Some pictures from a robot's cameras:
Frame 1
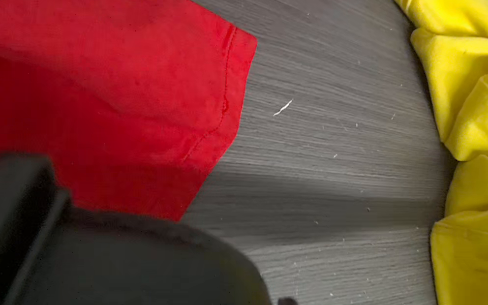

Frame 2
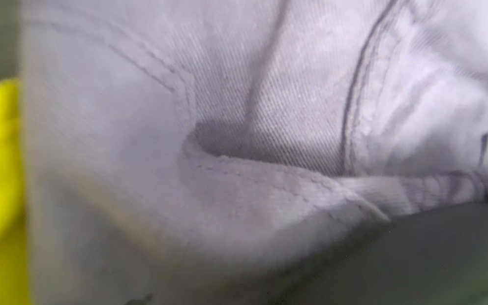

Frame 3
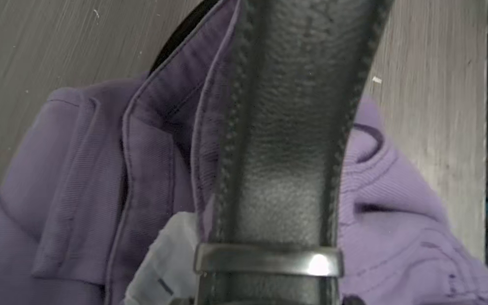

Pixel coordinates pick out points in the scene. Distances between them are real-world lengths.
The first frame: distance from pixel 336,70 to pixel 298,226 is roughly 14 centimetres
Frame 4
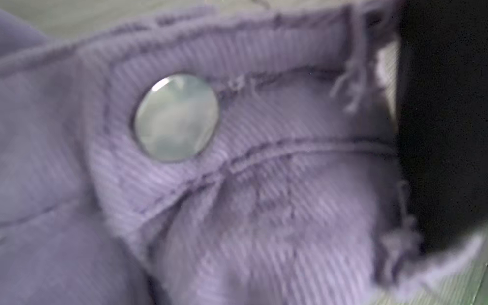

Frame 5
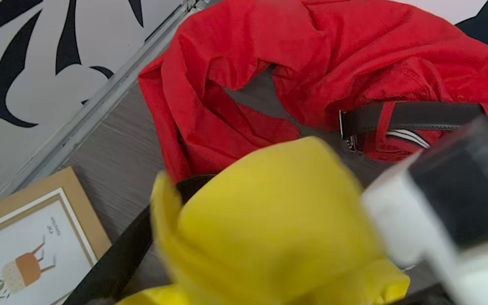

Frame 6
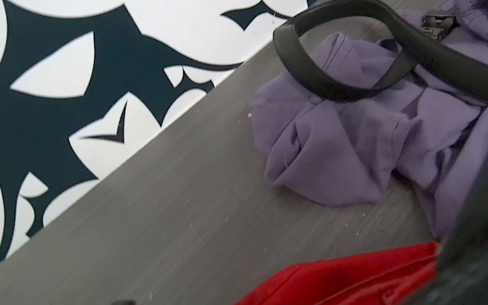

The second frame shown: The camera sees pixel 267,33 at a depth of 10 centimetres.
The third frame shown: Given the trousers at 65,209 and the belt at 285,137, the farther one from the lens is the trousers.
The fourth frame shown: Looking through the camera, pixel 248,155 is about 8 centimetres away.
